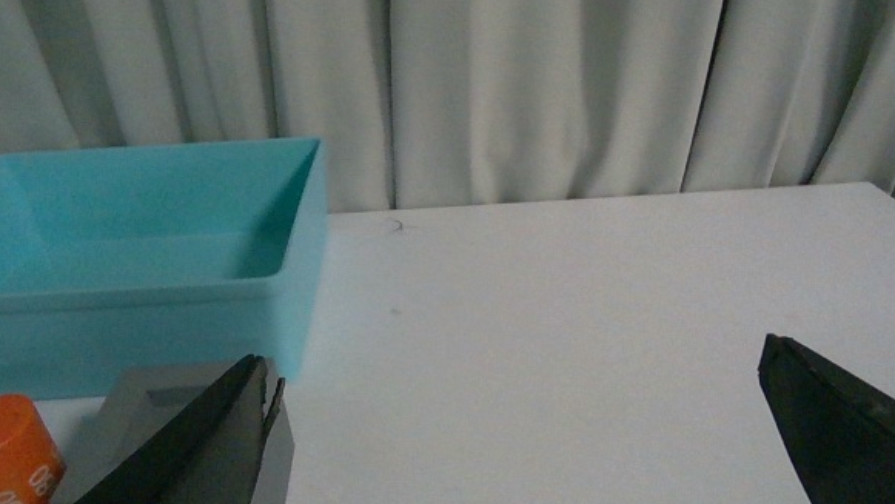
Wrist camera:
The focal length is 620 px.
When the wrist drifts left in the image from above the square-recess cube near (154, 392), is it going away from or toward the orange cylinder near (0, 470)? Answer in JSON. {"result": "toward"}
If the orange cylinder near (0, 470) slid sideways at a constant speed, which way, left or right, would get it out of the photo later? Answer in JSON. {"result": "right"}
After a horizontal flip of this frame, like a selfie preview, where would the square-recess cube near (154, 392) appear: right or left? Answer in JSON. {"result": "right"}
